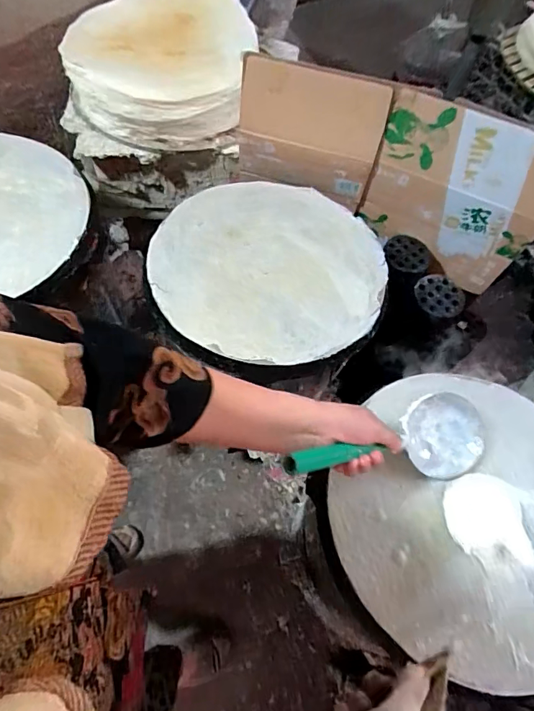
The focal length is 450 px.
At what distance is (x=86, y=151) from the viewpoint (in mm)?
1025

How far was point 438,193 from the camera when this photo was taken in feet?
3.00

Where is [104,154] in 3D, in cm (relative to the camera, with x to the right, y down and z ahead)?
(-37.4, -46.3, 103.4)

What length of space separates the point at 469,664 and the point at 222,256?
643 millimetres

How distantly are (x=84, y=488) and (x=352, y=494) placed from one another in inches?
15.11

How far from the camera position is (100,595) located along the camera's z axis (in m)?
0.34

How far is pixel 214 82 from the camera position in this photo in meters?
1.02

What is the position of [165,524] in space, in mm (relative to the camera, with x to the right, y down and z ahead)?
(-309, 515, 1371)

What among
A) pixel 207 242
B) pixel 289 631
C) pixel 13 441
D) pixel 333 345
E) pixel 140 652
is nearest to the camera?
pixel 13 441

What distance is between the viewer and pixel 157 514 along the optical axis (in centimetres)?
138.9

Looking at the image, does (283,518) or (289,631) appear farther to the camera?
(283,518)

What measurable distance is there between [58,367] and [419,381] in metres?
0.53

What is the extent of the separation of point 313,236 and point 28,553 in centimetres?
70.4

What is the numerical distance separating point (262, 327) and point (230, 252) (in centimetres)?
16.1

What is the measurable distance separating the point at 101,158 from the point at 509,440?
101.4cm

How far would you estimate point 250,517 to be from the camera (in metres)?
1.39

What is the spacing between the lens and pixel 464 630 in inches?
20.02

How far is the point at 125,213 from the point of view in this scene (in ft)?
4.11

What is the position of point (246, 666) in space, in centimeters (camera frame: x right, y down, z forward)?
(-5.3, 82.4, 119.1)

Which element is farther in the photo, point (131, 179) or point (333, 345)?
point (131, 179)

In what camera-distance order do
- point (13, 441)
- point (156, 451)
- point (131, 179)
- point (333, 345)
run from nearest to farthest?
1. point (13, 441)
2. point (333, 345)
3. point (131, 179)
4. point (156, 451)

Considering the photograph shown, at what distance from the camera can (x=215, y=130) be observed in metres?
1.03

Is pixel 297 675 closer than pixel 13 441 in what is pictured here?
No
